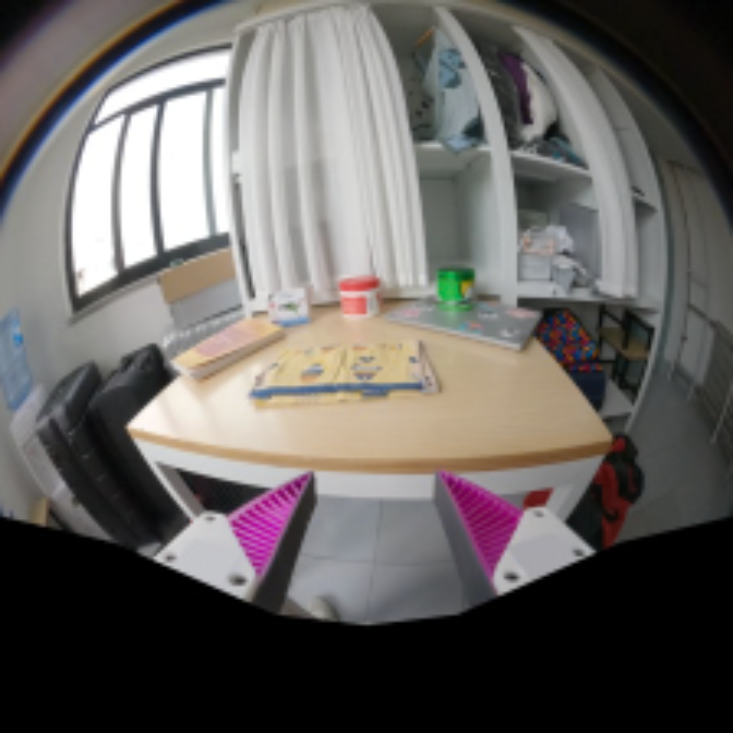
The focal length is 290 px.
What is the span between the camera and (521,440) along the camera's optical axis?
26.6 centimetres

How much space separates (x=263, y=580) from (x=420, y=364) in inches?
15.25

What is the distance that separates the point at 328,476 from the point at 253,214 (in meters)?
0.674

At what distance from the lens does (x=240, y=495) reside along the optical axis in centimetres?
108.9

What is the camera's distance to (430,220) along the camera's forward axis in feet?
3.976

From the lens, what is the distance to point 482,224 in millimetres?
845

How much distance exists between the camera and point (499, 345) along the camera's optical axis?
45.9 cm

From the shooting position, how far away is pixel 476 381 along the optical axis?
14.95 inches

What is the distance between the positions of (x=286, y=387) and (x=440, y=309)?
39.1 cm

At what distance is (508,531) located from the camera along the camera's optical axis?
8.3cm

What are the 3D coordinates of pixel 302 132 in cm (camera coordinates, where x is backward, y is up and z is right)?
(-55.0, 61.8, -17.1)

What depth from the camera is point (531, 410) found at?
0.997ft

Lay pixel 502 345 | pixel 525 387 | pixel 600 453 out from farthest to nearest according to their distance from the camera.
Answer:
pixel 502 345 → pixel 525 387 → pixel 600 453

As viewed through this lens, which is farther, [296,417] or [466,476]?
[296,417]

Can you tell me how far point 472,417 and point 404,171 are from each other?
59.6 cm

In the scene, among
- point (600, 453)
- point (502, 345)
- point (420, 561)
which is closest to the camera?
point (600, 453)

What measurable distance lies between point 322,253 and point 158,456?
61.6 centimetres

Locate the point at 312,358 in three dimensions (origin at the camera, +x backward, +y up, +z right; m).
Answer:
(-0.482, 0.013, -0.093)

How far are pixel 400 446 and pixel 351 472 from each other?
0.060 metres

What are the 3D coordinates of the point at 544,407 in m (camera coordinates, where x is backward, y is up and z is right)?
(-0.304, -0.052, 0.221)

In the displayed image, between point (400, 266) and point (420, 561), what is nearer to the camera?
point (400, 266)

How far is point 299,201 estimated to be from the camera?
662 millimetres

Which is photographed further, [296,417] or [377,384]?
[377,384]
